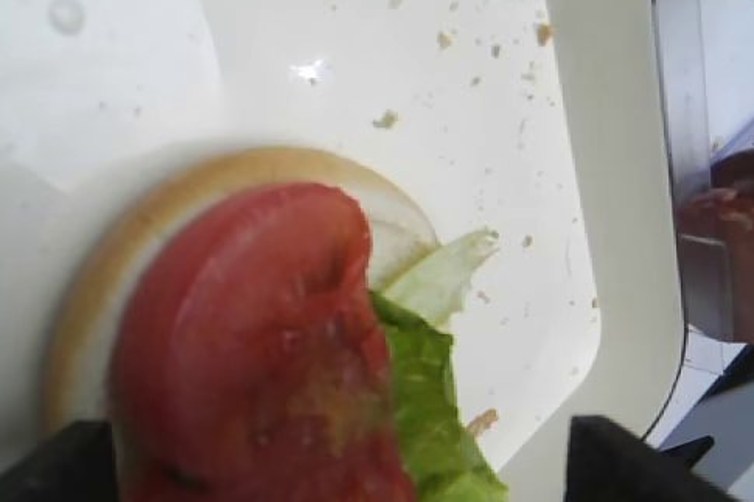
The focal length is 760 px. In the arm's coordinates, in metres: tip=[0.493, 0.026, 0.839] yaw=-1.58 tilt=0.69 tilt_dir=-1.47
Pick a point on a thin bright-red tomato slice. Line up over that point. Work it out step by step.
Thin bright-red tomato slice: at (261, 403)
Spot straight below the gripper: (271, 428)
Offset right in the image ≈ -0.001 m
Offset up in the image ≈ 0.005 m
Image right, in the arm's axes = (cos(yaw), sin(yaw)) = (cos(-1.58), sin(-1.58)) = (-0.009, -1.000)
Image up, in the arm's axes = (-sin(yaw), cos(yaw)) = (1.000, -0.009)
Move = offset right × image right + offset up × image up = -0.001 × (-0.009, -1.000) + 0.005 × (1.000, -0.009) = (0.005, 0.001) m
Goal = tip + move = (0.493, 0.026) + (0.005, 0.001) = (0.498, 0.027) m
Distance to move = √(0.005² + 0.001²) = 0.005 m
Already lined up (within 0.02 m)? 0.005 < 0.02, so yes
